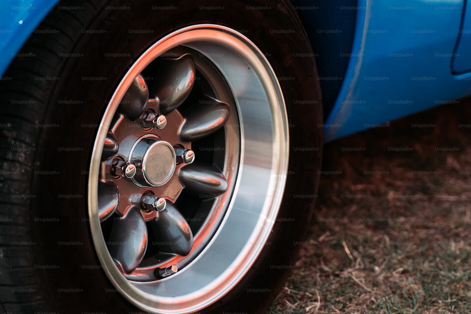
Looking at this picture, how long is the wheel spoke near (128, 239)?

3.6 inches

open gripper how much for the wheel spoke near (128, 239)?

2.1 inches

Would the chrome center cap near (152, 162) make it through a 4 inches-wide passage? Return a boolean.

true

